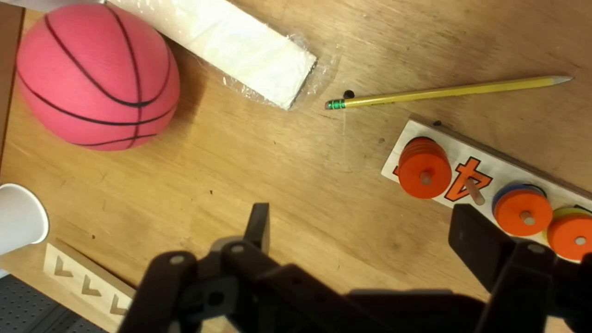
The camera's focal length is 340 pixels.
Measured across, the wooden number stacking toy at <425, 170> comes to 3.4 cm.
